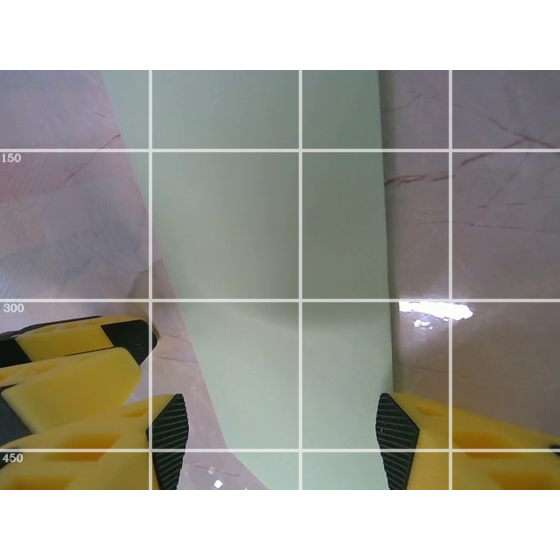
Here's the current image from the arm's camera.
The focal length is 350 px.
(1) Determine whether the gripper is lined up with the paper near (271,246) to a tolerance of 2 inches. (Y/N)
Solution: Y
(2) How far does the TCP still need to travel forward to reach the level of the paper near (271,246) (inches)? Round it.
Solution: 1 inch
